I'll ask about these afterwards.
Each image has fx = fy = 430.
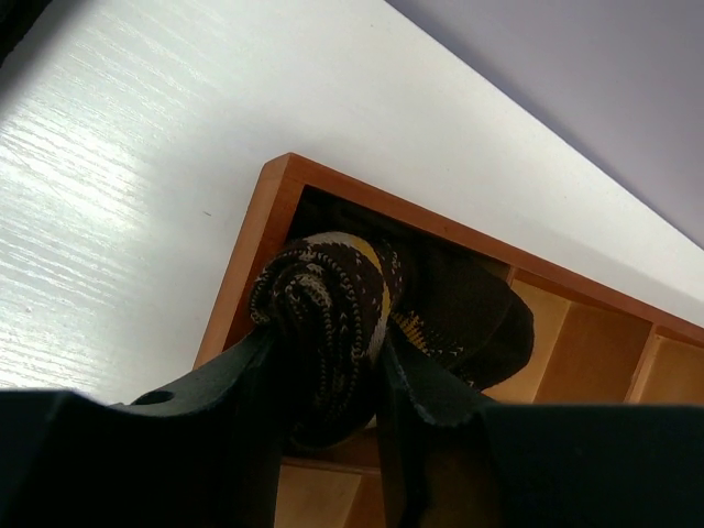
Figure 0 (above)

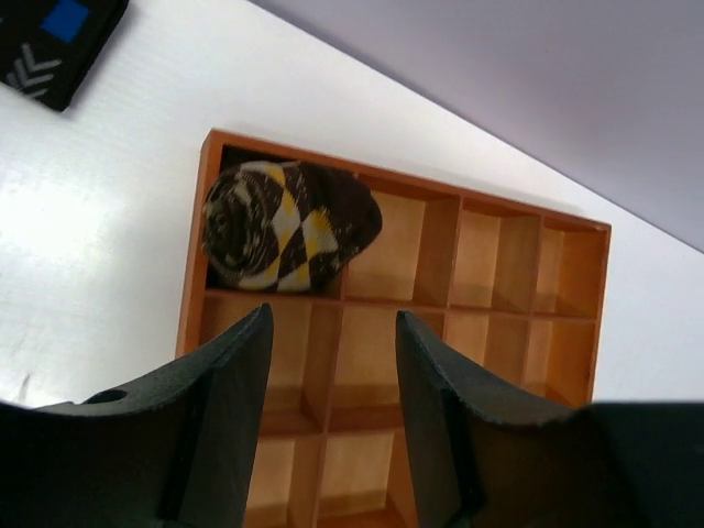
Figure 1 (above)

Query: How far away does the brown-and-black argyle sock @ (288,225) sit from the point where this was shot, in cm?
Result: I'd say 22.2 centimeters.
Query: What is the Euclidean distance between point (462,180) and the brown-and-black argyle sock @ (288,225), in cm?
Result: It comes to 20.0 centimeters.
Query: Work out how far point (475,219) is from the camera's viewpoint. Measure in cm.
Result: About 36.9 centimeters from the camera.
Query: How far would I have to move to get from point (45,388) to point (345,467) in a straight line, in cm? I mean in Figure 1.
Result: Estimated: 20.7 centimeters.
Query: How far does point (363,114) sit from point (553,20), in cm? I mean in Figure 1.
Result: Just about 13.7 centimeters.
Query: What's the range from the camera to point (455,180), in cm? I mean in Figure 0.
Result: Maybe 19.0 centimeters.
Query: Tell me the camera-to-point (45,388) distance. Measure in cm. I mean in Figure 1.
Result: It's roughly 24.4 centimeters from the lens.
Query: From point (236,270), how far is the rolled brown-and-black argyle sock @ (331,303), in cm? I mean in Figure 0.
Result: It comes to 5.0 centimeters.
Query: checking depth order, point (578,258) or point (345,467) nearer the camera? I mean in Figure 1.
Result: Point (345,467), I think.
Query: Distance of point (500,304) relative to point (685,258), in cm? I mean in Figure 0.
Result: approx 17.6 centimeters
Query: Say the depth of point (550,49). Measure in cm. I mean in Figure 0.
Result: 18.1 centimeters or so.
